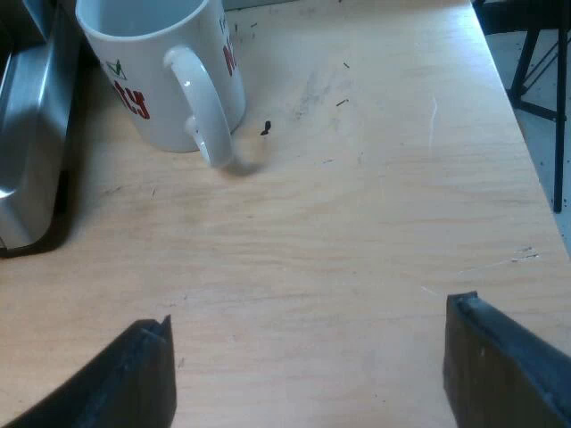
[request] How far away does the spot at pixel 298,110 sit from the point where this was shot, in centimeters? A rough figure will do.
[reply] About 38 centimeters
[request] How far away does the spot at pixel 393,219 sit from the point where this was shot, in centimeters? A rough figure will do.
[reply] About 32 centimeters
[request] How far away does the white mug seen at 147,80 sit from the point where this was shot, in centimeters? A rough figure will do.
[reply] About 31 centimeters
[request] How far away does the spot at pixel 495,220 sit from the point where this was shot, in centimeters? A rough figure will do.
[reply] About 32 centimeters
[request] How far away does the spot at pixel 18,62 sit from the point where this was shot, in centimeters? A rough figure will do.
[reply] About 35 centimeters
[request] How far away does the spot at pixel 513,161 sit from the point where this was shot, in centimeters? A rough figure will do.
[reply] About 34 centimeters
